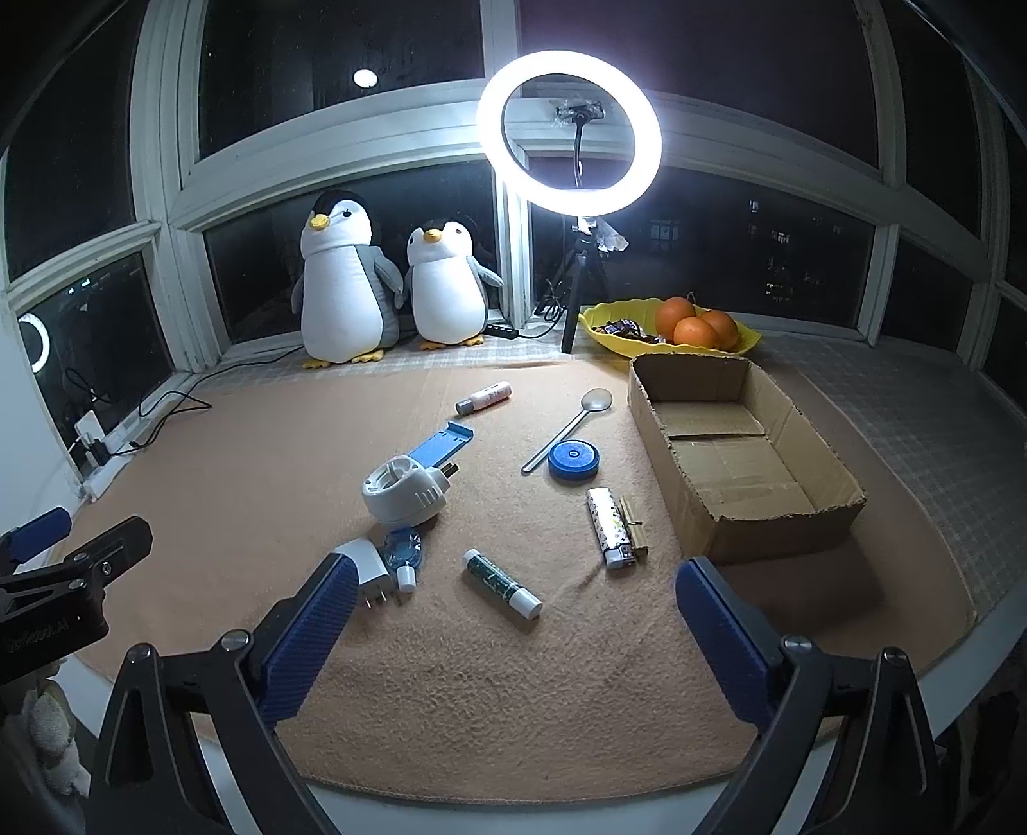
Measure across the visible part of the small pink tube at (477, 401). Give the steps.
Actual span ≈ 7.6 cm
Edge pixels: (455, 411), (511, 387)
Span in pixels = √((511 − 455)² + (411 − 387)²) = 61 px
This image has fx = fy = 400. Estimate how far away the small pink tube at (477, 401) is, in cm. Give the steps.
Depth = focal length × actual span / span in pixels = 400 × 7.6 / 61 = 49.8 cm
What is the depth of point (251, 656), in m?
0.06
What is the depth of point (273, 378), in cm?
59.9
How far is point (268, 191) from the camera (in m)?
0.50
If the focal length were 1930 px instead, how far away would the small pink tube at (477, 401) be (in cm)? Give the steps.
Depth = focal length × actual span / span in pixels = 1930 × 7.6 / 61 = 240.5 cm
